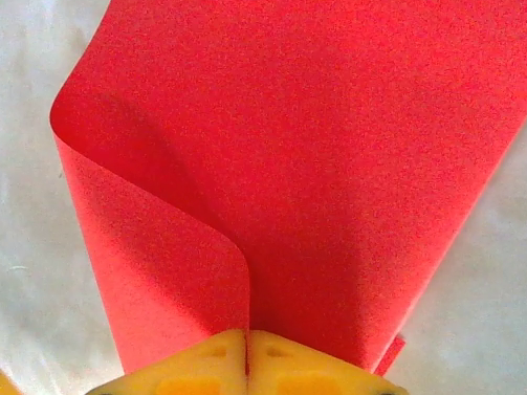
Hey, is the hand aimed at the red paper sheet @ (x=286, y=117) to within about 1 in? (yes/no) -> No.
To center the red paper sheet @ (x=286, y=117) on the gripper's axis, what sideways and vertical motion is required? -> 0.3 in right, 2.0 in up.
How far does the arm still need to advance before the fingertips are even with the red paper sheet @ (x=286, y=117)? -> 0.6 in.
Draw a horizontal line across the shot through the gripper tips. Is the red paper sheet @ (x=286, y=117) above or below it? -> Above.
